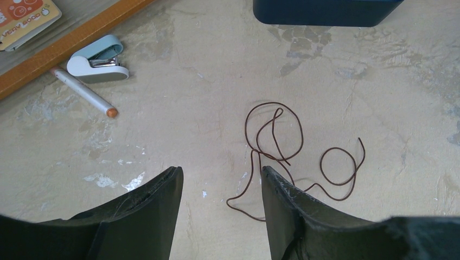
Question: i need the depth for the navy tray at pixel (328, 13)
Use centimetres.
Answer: approx. 29.4 cm

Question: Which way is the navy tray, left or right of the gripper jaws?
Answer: right

